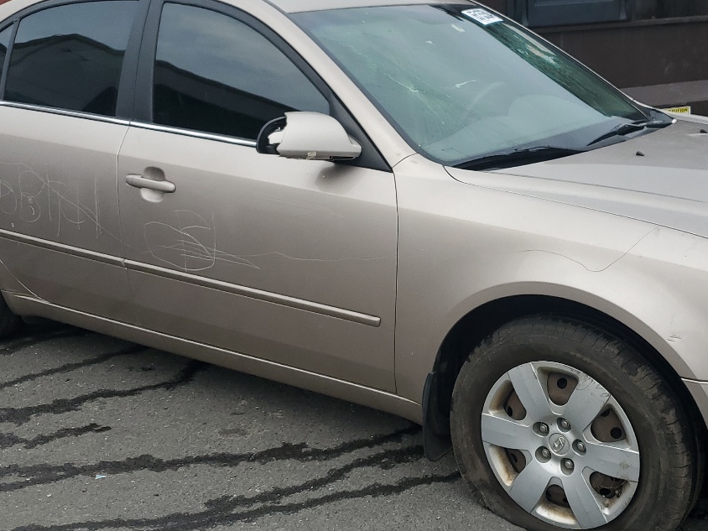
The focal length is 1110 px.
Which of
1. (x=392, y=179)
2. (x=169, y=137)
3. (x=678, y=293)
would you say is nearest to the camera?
(x=678, y=293)

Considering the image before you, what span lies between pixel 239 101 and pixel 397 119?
623mm

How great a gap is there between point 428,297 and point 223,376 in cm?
155

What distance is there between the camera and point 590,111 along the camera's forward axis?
3.95 metres

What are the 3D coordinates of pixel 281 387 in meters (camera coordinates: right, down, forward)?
(-0.28, 0.48, 4.44)

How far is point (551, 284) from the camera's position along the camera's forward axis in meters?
2.97

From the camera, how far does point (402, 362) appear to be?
11.2 ft

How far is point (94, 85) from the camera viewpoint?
14.0 ft

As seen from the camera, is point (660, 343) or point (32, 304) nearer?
point (660, 343)

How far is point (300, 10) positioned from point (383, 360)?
1285mm

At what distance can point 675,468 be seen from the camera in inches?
113

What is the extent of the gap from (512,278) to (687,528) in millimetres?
931

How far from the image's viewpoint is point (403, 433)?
397 centimetres

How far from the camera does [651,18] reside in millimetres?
7098

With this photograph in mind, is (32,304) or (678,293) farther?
(32,304)

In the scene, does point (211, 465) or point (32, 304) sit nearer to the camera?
point (211, 465)

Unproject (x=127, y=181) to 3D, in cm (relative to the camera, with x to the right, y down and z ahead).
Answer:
(-80, -30, 401)

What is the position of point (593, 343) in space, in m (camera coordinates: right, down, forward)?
(0.64, 0.21, 2.94)

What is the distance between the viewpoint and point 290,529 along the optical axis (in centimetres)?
336

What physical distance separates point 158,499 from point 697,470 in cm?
170

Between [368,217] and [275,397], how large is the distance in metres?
1.23

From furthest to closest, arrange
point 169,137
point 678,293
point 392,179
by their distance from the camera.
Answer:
point 169,137, point 392,179, point 678,293

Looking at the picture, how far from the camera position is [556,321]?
3.03 metres
